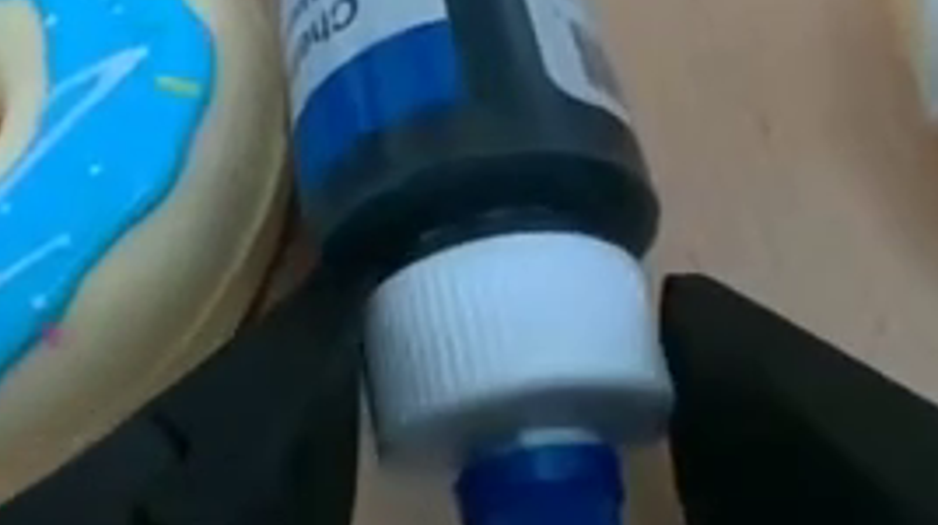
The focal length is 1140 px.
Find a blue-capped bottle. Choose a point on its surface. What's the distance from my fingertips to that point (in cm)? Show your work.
Where the fingertips would meet: at (519, 319), depth ≈ 10.9 cm
Blue-capped bottle: at (470, 173), depth ≈ 9.7 cm
Ahead = object depth − fingertip depth = 9.7 − 10.9 = -1.2 cm
Right of the fingertips ≈ -0.5 cm
Down from the fingertips ≈ -1.4 cm
Total distance = √(ahead² + right² + down²) = √((-1.2)² + (-0.5)² + (-1.4)²) = 1.9 cm
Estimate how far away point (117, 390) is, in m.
0.115
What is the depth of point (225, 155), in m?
0.121
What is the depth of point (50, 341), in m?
0.110
